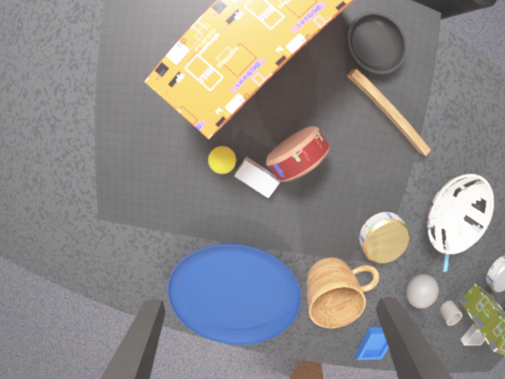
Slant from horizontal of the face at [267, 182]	0°
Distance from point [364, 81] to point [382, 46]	7.0cm
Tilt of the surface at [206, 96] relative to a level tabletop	0°
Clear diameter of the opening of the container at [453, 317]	3.4cm
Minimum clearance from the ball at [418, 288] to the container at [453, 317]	9.4cm
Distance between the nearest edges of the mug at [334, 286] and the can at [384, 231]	0.8cm
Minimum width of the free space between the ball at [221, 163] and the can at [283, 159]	4.5cm
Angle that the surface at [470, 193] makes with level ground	48°
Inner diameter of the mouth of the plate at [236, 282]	24.7cm
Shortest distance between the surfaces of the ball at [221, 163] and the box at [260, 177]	0.8cm
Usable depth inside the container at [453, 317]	3.8cm
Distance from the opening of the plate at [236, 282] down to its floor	1.9cm
